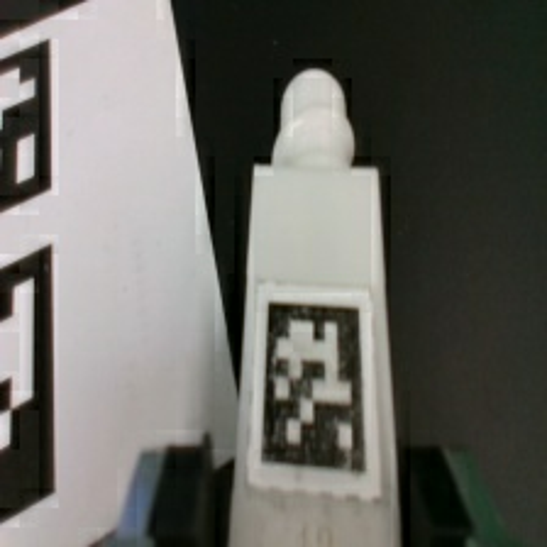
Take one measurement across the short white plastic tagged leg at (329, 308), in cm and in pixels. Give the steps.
Actual size ≈ 2.8 cm
Opposite edges: (247, 308), (384, 308)
Size in the image = 384 - 247 = 137 px
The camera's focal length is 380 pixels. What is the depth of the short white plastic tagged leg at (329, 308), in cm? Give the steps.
Depth = focal length · actual size / size in the image = 380 · 2.8 / 137 = 7.8 cm
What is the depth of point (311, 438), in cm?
7.2
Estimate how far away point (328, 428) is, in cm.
7.2
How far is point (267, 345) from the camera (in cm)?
7.8
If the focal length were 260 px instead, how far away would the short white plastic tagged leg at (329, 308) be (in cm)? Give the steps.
Depth = focal length · actual size / size in the image = 260 · 2.8 / 137 = 5.3 cm
